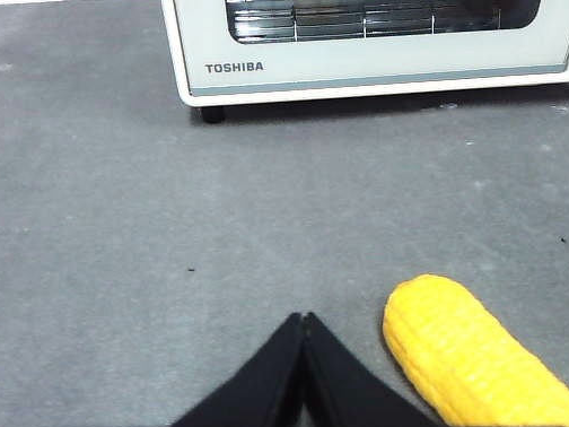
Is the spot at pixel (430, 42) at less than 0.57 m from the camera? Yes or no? Yes.
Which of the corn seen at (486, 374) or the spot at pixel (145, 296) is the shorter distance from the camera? corn seen at (486, 374)
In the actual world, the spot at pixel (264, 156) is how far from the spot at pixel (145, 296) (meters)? 0.149
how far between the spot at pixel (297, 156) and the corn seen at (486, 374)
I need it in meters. 0.232
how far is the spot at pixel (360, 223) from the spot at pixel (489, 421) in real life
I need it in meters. 0.161
